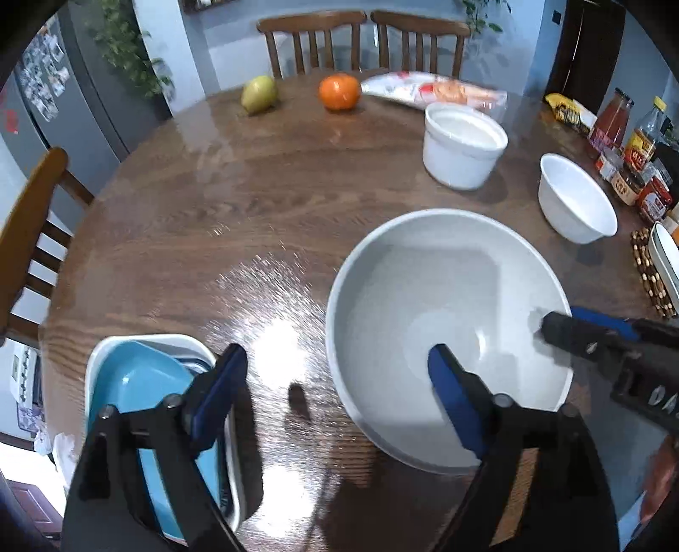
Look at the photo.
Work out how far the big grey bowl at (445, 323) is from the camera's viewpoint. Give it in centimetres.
16.4
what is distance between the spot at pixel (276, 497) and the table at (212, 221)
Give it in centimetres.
24.0
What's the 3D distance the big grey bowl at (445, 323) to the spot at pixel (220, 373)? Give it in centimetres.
14.0
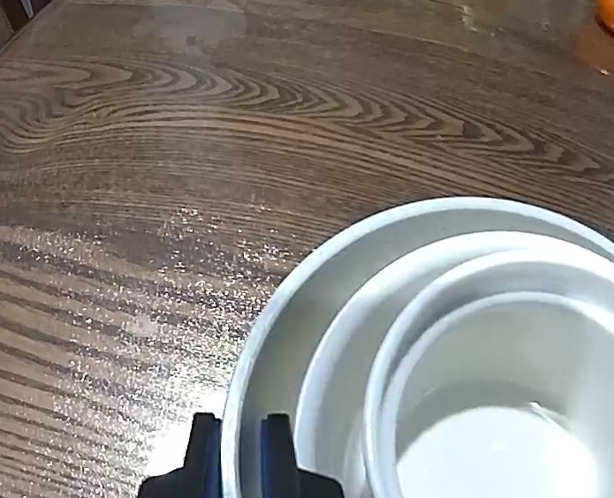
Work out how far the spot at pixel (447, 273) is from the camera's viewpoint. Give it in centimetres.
12.8
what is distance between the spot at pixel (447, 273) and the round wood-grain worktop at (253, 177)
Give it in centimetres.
13.8
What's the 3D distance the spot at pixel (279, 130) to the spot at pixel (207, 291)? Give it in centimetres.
10.0
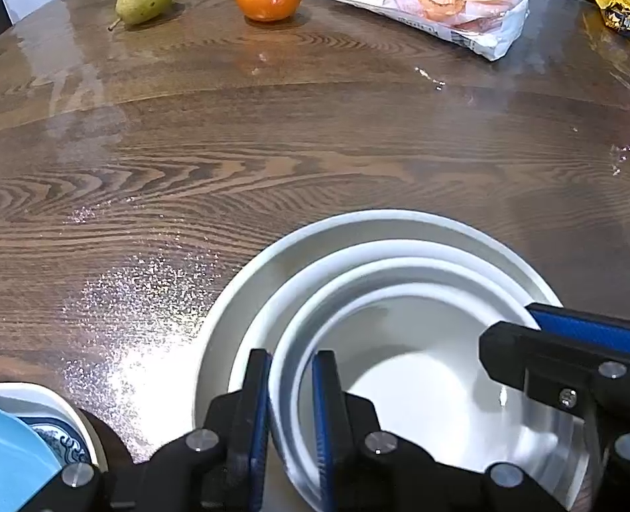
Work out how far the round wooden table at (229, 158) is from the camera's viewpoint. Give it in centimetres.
24.2
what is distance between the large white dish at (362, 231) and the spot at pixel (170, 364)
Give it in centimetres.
10.6
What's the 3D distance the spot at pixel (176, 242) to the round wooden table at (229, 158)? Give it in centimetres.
6.6
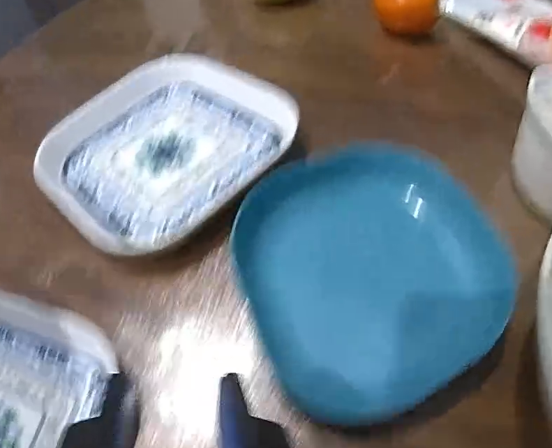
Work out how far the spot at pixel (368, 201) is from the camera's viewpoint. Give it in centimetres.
24.0
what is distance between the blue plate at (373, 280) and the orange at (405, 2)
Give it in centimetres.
26.7
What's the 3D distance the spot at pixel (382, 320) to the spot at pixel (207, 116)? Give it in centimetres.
18.3
